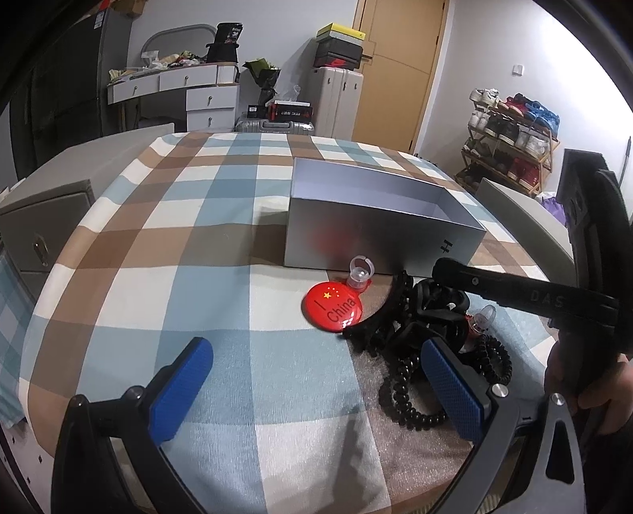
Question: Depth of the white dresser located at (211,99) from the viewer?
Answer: Approx. 1.243 m.

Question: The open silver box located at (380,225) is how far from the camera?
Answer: Approx. 0.184 m.

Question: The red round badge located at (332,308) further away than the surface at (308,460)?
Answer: Yes.

